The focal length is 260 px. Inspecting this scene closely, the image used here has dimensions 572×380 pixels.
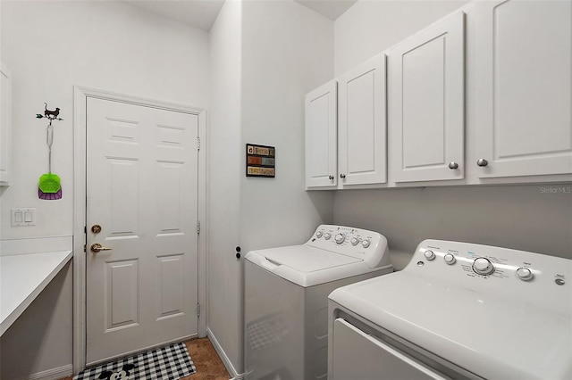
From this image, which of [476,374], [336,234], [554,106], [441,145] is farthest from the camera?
[336,234]

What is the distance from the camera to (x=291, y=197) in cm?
197

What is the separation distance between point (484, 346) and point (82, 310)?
2.41 metres

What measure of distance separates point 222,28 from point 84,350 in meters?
2.70

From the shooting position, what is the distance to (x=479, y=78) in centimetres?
103

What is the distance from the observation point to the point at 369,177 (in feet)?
4.90

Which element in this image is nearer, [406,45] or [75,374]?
[406,45]

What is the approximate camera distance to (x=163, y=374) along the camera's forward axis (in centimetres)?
186

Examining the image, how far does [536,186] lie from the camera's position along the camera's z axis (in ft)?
3.74

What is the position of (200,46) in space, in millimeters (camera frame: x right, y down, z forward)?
(-787, -1322, 2379)

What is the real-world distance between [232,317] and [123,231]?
110 cm

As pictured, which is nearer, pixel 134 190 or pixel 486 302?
pixel 486 302

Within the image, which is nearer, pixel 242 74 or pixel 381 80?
pixel 381 80

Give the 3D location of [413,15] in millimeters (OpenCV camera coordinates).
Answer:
(799, -1097, 1620)

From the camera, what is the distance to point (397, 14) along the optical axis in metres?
1.71

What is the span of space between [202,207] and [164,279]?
2.24ft

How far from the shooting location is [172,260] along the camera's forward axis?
2.24 meters

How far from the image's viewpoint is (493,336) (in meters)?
0.70

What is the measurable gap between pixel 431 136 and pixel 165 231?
208cm

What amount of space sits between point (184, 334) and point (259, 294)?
49.0 inches

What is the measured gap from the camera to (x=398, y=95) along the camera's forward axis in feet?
4.40

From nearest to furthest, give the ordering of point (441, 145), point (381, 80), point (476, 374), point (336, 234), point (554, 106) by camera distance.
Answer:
point (476, 374)
point (554, 106)
point (441, 145)
point (381, 80)
point (336, 234)

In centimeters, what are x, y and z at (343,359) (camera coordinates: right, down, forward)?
(21, 63, 96)
